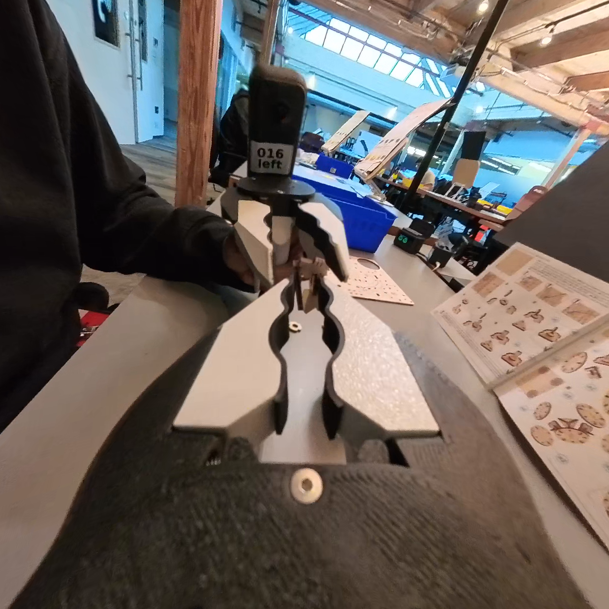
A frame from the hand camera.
<question>Which sits closer to the camera, the surface at (526, 247) or the surface at (123, 27), in this frame?
1) the surface at (123, 27) 2) the surface at (526, 247)</question>
<answer>2) the surface at (526, 247)</answer>
<question>From this vantage point, how far off is the surface at (521, 27)?
1) 181.6 centimeters 2) 381.4 centimeters</question>
<answer>2) 381.4 centimeters</answer>
<question>the depth at the surface at (55, 475)?
1) 31.0 centimeters 2) 15.4 centimeters 3) 62.1 centimeters 4) 7.7 centimeters</question>
<answer>2) 15.4 centimeters</answer>
<question>Which one is farther, camera-wise: the surface at (121, 30) or the surface at (46, 361)?
1) the surface at (121, 30) 2) the surface at (46, 361)</question>
<answer>1) the surface at (121, 30)</answer>
<question>Guess how far the surface at (436, 410) is from the lens.
1) 6.8 centimeters 2) 3.8 centimeters</question>
<answer>1) 6.8 centimeters</answer>
